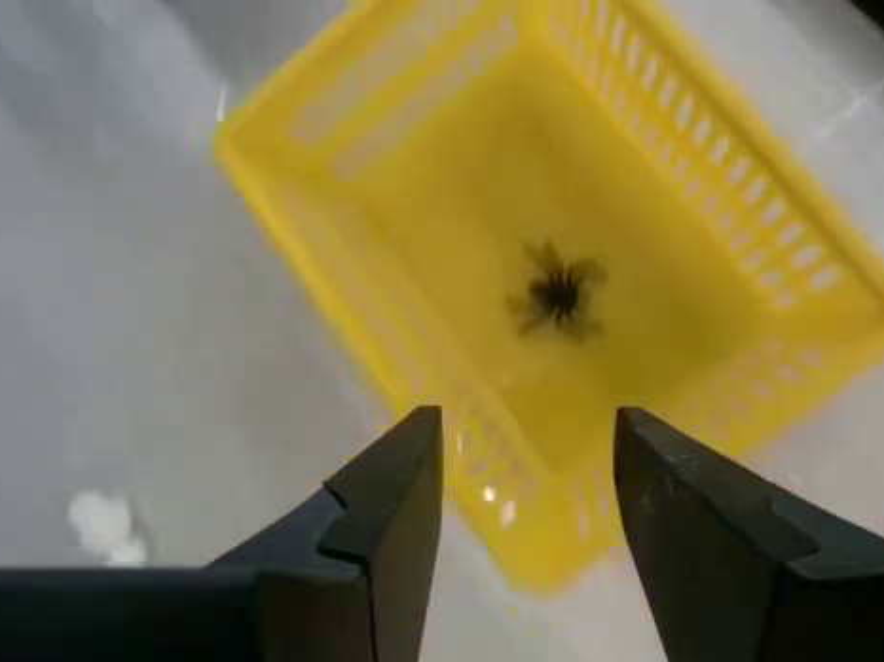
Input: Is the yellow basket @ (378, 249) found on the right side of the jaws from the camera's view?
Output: no
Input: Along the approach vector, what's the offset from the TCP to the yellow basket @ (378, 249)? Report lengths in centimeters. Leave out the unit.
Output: 11.3
